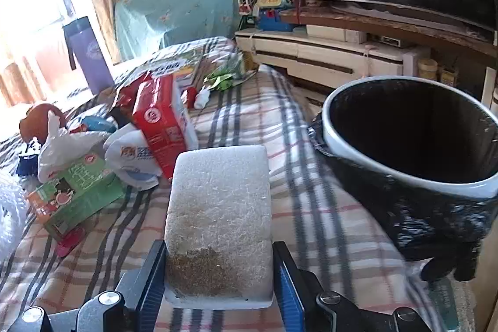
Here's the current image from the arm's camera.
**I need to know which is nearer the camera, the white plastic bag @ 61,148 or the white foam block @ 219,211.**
The white foam block

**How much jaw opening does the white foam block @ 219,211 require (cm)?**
~5 centimeters

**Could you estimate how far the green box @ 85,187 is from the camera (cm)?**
~22 centimeters

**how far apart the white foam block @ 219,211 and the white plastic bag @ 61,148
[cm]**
~19 centimeters

